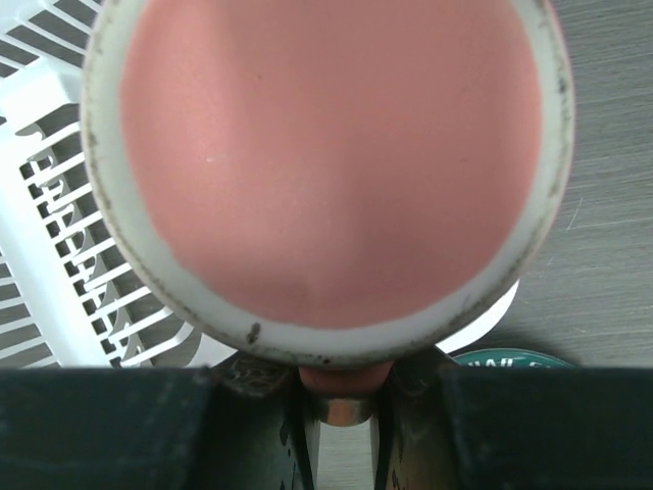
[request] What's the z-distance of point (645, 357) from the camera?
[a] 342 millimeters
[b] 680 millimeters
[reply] [a]
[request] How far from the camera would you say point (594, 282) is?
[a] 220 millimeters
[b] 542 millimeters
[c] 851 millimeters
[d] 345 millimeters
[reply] [d]
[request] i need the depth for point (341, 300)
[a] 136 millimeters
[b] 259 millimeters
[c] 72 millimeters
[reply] [c]
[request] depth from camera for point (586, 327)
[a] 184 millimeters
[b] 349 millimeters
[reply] [b]
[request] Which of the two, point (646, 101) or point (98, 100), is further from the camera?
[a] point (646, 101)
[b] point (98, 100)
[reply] [a]
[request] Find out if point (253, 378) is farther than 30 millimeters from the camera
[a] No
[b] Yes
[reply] [b]
